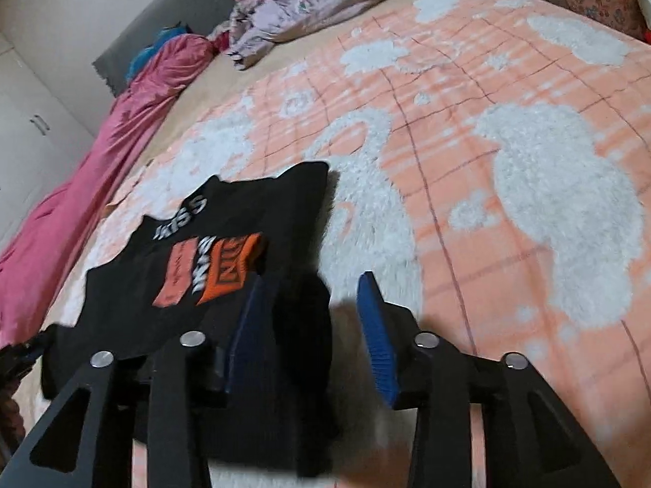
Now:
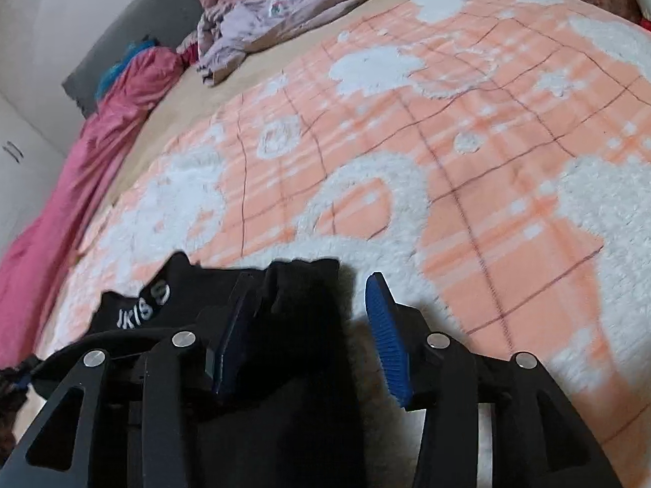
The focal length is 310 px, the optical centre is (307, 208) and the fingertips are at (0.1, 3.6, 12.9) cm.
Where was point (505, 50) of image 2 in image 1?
[469, 42]
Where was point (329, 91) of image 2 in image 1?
[338, 71]
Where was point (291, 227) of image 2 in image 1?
[300, 155]
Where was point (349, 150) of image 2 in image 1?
[345, 108]
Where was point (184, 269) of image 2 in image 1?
[218, 186]
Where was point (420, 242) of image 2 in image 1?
[381, 152]
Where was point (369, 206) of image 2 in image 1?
[353, 137]
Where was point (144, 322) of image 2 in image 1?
[180, 230]
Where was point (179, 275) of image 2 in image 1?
[213, 191]
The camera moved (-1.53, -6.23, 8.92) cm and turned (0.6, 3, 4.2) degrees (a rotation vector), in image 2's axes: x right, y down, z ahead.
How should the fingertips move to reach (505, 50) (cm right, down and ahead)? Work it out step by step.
In image 1: (469, 42)
Lens distortion: too large to triangulate
Depth by eye ~ 19.8 cm
Right of the camera ~ 16.9 cm
Down from the camera ~ -13.4 cm
Offset = (right, down, depth) - fingertips = (16.9, -13.4, 19.8) - (0.1, 3.6, 12.9) = (16.8, -17.0, 6.9) cm
Is that point where the fingertips would close? no
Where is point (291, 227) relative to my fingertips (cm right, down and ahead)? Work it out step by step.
In image 1: (300, 155)
Lens distortion: small
Without the rotation = (300, 155) rotated by (-0.6, -3, -4.2) degrees = (280, 159)
Disparity in y = 159 - 227 = -68 px
Pixels from centre = 159 - 208 = -49 px
Depth = (focal length * move down - pixels from centre * move ahead) / disparity = (310 * (-6.23) - (-49) * 8.92) / (-68) = (-1931.3 - (-437.08)) / (-68) = -1494.22 / (-68) = 22.0 cm
Right of the camera = (x - centre x) * depth / focal length = (291 - 307) * 22.0 / 310 = -1.1 cm
Down from the camera = (y - centre y) * depth / focal length = (227 - 208) * 22.0 / 310 = 1.3 cm
Offset = (right, down, depth) - fingertips = (-1.1, 1.3, 22.0) - (0.1, 3.6, 12.9) = (-1.2, -2.3, 9.1) cm
Is that point where the fingertips would close? no
